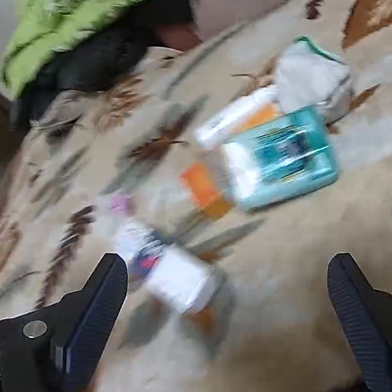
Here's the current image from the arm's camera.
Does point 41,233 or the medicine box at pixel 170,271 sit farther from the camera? point 41,233
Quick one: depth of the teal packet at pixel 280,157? 23.2 cm
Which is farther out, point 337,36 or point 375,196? point 337,36
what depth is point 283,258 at 22.3 cm
